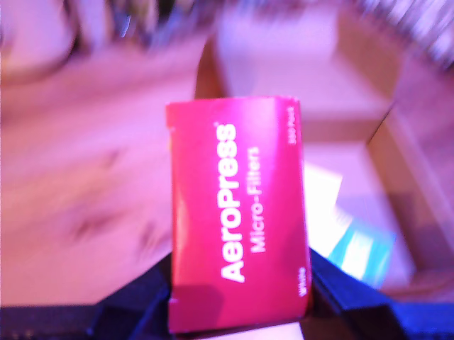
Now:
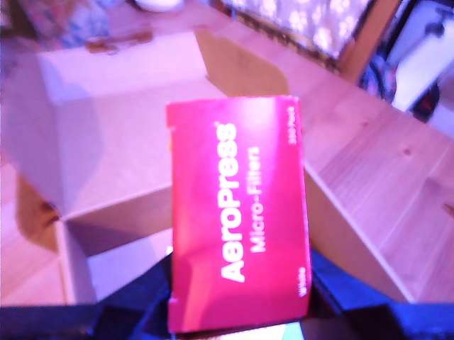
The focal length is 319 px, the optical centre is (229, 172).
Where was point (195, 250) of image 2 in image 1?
moved
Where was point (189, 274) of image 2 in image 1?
moved
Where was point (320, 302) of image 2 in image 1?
on the gripper
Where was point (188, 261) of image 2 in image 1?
moved
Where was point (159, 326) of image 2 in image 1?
on the gripper
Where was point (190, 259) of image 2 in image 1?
moved
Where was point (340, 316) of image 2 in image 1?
on the gripper
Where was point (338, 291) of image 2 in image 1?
on the gripper
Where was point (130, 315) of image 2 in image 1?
on the gripper
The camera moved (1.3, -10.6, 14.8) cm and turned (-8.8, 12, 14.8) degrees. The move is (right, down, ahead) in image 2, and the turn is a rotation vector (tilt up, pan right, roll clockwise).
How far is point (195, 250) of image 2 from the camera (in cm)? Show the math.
Match in image 1: it moved, so can't triangulate
Depth by eye ~ 7.9 cm
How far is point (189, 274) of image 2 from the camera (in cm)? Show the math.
Match in image 1: it moved, so can't triangulate
Depth by eye ~ 7.8 cm
